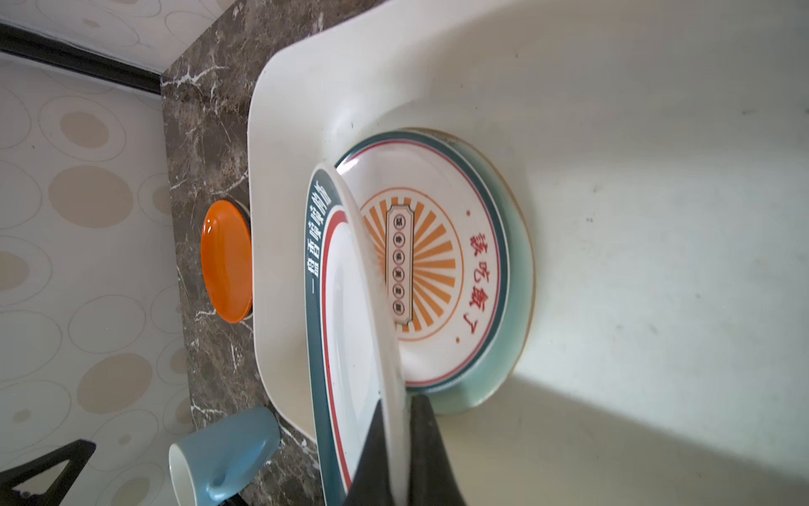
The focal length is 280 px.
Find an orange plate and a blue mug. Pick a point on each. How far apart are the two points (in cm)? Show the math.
Orange plate: at (226, 251), depth ≈ 39.9 cm
Blue mug: at (220, 456), depth ≈ 32.4 cm
Offset across the image ≈ 22.2 cm
Depth offset = 39.9 − 32.4 = 7.5 cm
Total distance = √(offset across the image² + depth offset²) = √(22.2² + 7.5²) = 23.4 cm
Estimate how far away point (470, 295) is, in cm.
18.2
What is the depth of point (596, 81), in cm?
15.0
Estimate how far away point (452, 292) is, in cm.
19.1
